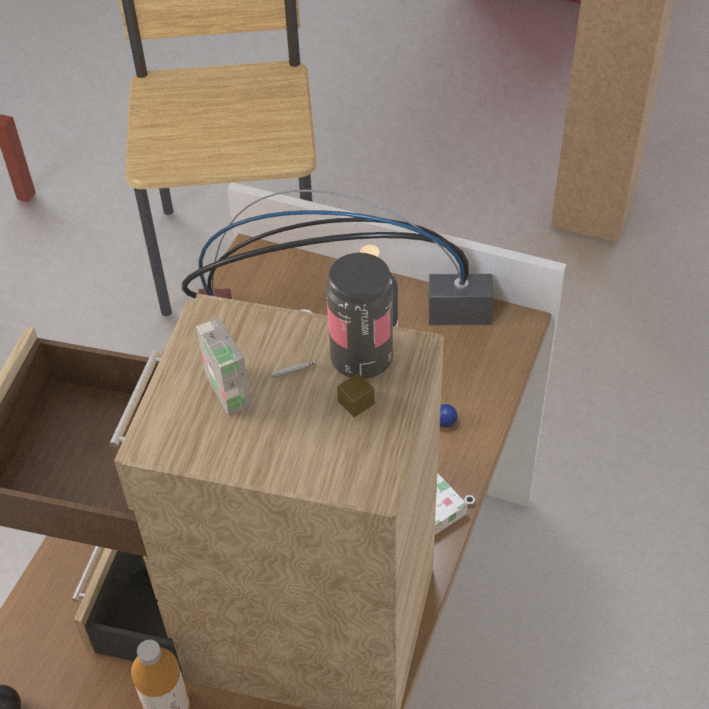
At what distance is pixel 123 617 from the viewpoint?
5.957ft

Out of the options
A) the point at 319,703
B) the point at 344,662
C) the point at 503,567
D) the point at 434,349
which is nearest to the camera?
the point at 434,349

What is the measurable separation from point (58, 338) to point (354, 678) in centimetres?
168.8

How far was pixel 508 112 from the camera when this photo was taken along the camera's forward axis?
3586mm

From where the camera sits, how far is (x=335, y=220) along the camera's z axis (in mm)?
2059

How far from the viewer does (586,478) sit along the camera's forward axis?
273.0 cm

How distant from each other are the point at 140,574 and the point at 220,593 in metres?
0.383

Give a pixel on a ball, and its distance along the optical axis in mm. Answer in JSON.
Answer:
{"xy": [447, 415], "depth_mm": 2013}

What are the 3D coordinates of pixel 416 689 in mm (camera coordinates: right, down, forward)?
(124, 670, 2413)

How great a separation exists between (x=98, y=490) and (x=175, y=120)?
4.906ft

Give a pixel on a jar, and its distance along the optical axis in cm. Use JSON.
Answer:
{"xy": [360, 315], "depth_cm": 132.0}

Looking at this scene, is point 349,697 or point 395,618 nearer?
point 395,618

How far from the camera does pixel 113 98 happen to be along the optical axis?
3.677 meters

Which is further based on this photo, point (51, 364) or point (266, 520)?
point (51, 364)

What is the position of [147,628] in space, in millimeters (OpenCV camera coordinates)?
(-309, 410, 1803)

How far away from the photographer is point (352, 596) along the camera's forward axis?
1440 millimetres

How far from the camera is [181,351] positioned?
1447 mm

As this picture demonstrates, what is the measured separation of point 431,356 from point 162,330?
1.726 meters

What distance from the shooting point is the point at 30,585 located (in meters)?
1.865
